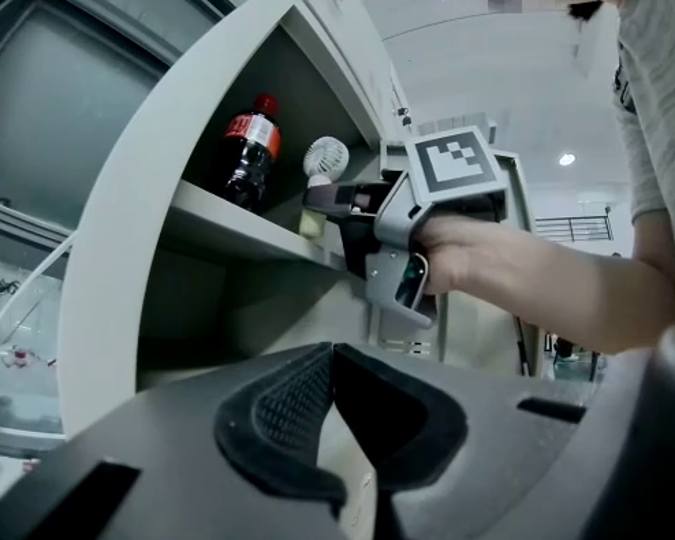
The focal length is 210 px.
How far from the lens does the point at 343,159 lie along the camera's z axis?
233mm

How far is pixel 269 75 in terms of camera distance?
215 millimetres

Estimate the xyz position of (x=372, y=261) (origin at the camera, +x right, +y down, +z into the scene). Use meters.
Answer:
(0.030, -0.007, 0.175)

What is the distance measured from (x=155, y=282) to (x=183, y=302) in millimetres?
82

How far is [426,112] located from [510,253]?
7.019 ft

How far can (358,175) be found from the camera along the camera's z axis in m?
0.350

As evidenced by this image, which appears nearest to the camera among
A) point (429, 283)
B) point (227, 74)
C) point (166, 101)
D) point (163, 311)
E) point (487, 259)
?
point (166, 101)

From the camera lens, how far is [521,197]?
0.267 metres

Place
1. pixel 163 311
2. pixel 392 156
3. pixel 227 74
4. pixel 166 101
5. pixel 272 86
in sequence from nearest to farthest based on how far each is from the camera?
pixel 166 101 → pixel 227 74 → pixel 272 86 → pixel 392 156 → pixel 163 311

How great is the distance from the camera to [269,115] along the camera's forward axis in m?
0.178

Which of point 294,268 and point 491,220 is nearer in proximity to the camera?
point 491,220

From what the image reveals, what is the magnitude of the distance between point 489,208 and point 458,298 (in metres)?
0.146

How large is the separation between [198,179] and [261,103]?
0.328m

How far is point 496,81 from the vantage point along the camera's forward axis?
1.065 metres

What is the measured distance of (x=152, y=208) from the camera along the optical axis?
0.064 metres

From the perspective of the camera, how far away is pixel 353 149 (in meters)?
0.370

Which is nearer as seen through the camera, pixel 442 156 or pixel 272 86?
pixel 442 156

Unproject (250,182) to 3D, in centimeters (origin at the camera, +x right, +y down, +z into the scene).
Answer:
(-8.0, -7.9, 17.0)

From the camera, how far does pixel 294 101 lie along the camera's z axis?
26.4 cm

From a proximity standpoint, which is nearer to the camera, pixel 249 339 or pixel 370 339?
pixel 370 339

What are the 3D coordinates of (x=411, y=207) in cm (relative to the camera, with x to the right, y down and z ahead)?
(5.4, -4.5, 13.9)

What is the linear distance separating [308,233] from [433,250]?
0.142 m

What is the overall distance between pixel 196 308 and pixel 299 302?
28.6 centimetres
